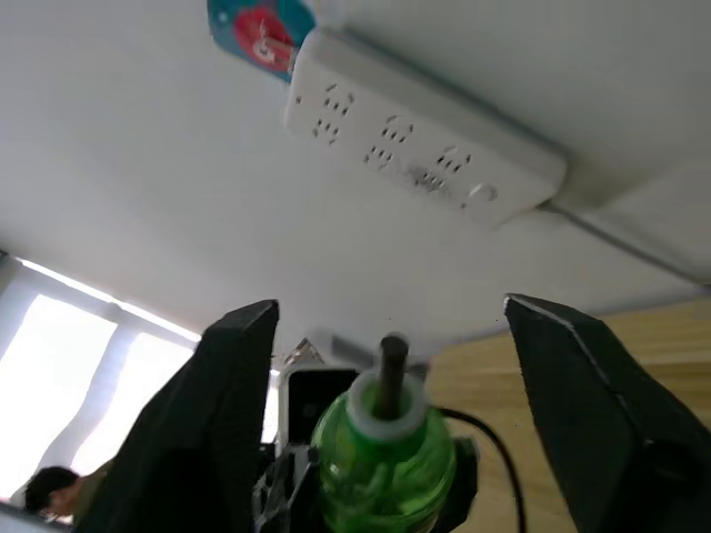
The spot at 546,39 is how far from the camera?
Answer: Approx. 0.220 m.
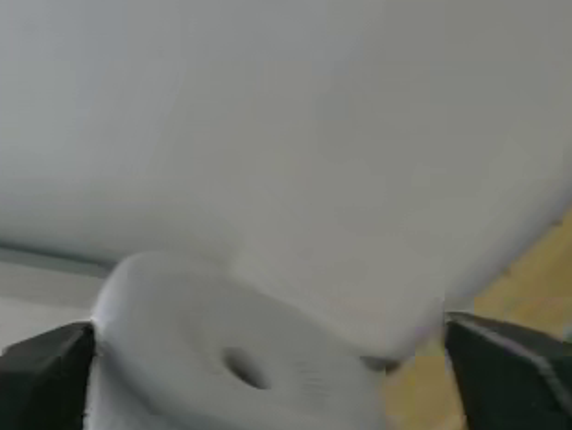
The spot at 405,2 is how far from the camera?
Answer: Approx. 0.265 m.
